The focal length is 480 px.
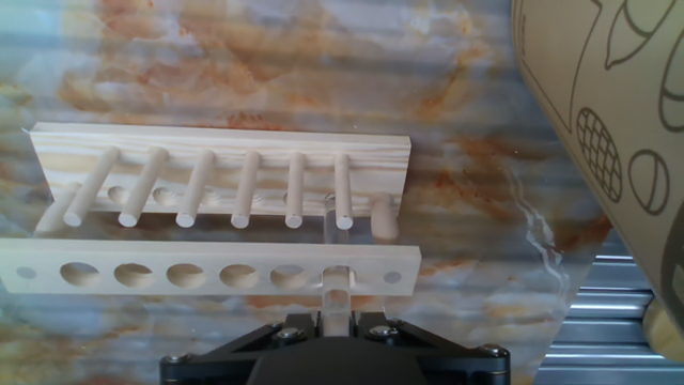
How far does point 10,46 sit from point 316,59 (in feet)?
0.57

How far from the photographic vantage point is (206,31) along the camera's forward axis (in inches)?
10.78

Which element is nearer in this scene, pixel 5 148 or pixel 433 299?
pixel 5 148

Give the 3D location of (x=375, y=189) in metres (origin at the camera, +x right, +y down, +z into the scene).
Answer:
(0.021, 0.001, 0.333)

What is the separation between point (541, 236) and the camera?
0.39 m

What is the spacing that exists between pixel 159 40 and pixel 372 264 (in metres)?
0.18

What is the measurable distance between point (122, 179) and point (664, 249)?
29.8cm

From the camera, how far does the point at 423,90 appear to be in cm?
30.3

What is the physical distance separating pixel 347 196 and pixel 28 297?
306 mm

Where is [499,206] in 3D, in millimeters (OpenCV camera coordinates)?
(117, 14, 366)

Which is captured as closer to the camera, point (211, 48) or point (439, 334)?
point (211, 48)

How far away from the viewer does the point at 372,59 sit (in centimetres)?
28.8

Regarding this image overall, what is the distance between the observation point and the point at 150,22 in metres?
0.27

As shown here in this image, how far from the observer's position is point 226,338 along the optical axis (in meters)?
0.45

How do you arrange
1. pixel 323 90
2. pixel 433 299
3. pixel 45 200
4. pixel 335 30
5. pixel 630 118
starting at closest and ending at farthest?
pixel 630 118 < pixel 335 30 < pixel 323 90 < pixel 45 200 < pixel 433 299

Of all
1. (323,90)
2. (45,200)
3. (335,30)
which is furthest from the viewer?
(45,200)

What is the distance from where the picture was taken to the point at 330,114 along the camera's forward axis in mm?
310

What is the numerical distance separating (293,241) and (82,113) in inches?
6.63

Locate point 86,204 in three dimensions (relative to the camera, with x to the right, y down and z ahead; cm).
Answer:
(-14.0, 0.9, 26.2)

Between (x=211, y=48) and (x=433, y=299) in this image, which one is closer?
(x=211, y=48)

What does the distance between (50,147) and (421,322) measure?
0.33 metres

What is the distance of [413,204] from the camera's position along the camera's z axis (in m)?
0.36

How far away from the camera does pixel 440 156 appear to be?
33.5cm
